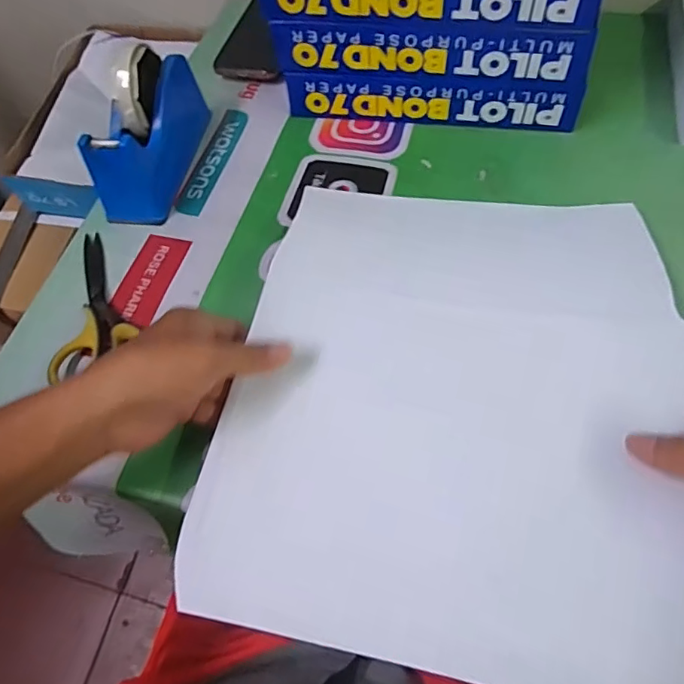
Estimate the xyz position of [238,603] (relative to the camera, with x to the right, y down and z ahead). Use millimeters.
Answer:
(-60, 147, 315)

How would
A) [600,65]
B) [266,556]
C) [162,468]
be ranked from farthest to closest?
[600,65]
[162,468]
[266,556]

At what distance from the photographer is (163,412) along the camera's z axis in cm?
31.1

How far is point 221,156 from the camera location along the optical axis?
513 mm

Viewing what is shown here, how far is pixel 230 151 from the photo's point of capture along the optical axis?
0.519 metres

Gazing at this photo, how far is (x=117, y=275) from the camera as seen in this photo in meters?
0.451

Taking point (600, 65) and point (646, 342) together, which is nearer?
point (646, 342)

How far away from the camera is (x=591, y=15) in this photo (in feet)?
1.300

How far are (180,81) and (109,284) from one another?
20.4 cm

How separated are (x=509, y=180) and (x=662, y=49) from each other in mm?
261

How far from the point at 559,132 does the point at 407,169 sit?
5.81 inches

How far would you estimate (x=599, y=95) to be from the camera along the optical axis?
521 millimetres

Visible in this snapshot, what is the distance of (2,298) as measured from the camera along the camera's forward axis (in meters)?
0.650

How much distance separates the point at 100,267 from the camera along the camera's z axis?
0.451 metres

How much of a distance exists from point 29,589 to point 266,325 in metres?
0.856

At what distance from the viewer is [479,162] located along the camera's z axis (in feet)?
1.604

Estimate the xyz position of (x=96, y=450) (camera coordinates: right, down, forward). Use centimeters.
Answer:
(-14.1, 6.0, 30.4)

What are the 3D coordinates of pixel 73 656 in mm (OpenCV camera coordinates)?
(-467, 536, 946)

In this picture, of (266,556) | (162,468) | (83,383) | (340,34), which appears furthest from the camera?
(340,34)

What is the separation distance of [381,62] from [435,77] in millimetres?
51

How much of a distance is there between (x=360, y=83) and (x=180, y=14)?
36.86 inches

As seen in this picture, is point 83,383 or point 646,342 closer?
point 83,383
